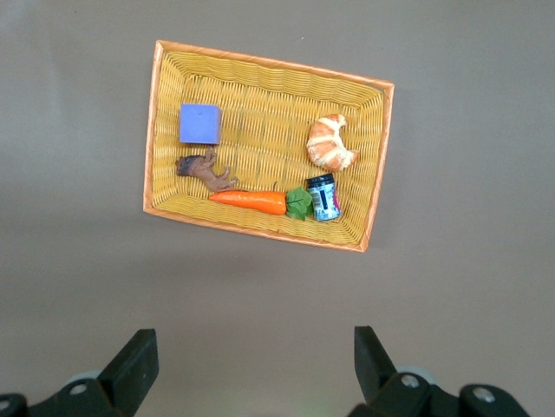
### How far ahead of the fingertips is the carrot at [269, 201], measured along the gripper's pointing direction, in centimetres? Number only.
44.1

### am I lined up on the carrot at [269, 201] to within 4.4 centimetres
yes

